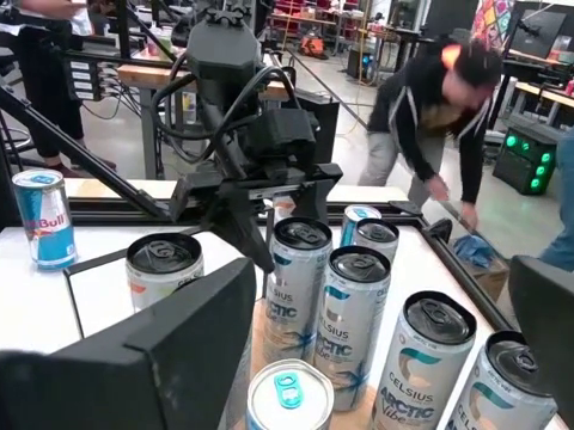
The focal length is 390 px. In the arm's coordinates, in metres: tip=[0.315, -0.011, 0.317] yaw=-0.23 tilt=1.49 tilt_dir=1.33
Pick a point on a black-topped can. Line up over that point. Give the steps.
Black-topped can: pixel (163, 257)
Spot straight below the gripper: below the image
Offset right in the image: about -0.137 m
Offset up in the image: about 0.162 m
Image right, in the arm's axes = (cos(yaw), sin(yaw)) = (cos(-0.23), sin(-0.23)) = (0.974, -0.228)
Image up, in the arm's axes = (-sin(yaw), cos(yaw)) = (0.228, 0.974)
Move = offset right * image right + offset up * image up = -0.137 * (0.974, -0.228) + 0.162 * (0.228, 0.974) = (-0.097, 0.189) m
Goal = tip + move = (0.315, -0.011) + (-0.097, 0.189) = (0.218, 0.178) m
Length of the move = sqrt((-0.097)^2 + 0.189^2) = 0.212 m
Lined up to begin with (within 0.02 m)? 0.212 >= 0.02, so no
